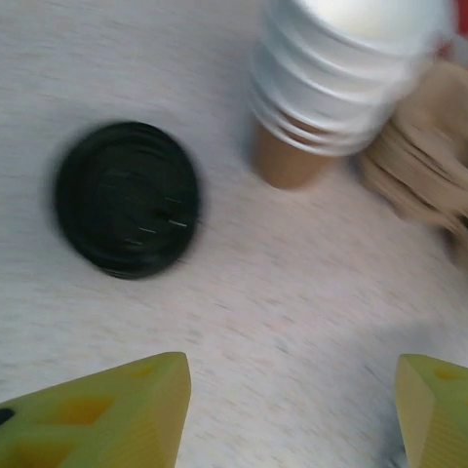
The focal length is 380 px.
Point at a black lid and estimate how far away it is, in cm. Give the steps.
Location: (127, 190)
Opposite edges: (76, 145), (182, 252)
Size in pixels = √((182 − 76)² + (252 − 145)²) = 151 px
Real size ≈ 9.2 cm
Depth = focal length × real size ÷ size in pixels = 380 × 9.2 ÷ 151 = 23.2 cm
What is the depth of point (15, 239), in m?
0.27
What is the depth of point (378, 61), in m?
0.18
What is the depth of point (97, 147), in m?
0.23
